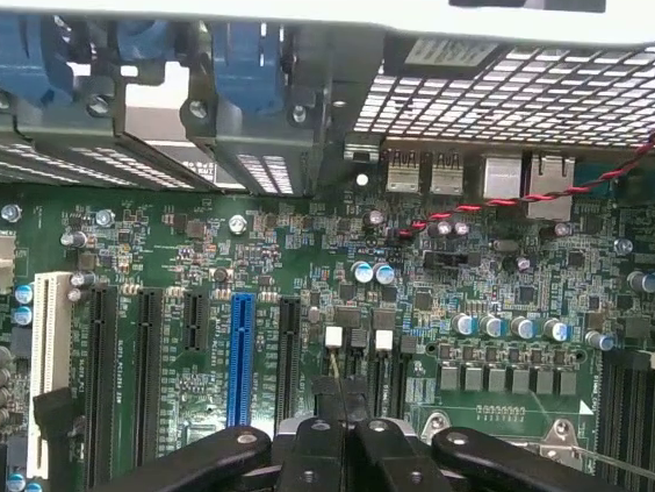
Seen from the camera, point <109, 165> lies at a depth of 134 millimeters.
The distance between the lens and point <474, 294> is 204 millimeters.
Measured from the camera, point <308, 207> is 201 millimeters away.
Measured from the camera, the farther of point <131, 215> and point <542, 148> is point <131, 215>.
